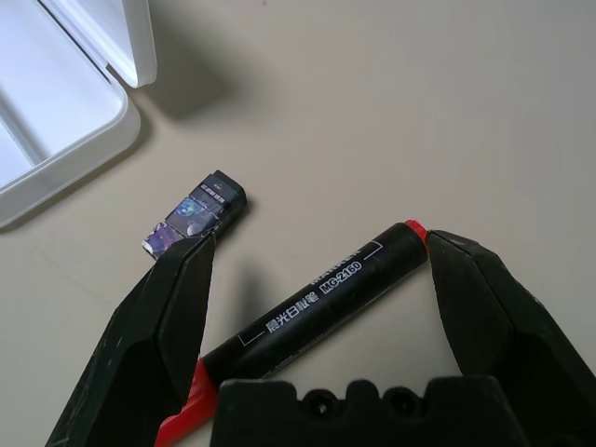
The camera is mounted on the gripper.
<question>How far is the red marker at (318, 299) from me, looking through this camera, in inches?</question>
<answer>Around 5.0 inches.</answer>
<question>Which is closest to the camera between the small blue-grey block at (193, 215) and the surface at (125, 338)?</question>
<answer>The surface at (125, 338).</answer>
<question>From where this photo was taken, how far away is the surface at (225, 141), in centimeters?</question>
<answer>Around 16.9 centimeters.</answer>
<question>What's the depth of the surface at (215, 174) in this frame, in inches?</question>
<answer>Around 5.8 inches.</answer>
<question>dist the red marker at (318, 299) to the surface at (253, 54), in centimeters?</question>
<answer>Around 13.5 centimeters.</answer>
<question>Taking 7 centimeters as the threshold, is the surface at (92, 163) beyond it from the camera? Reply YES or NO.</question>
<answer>YES.</answer>
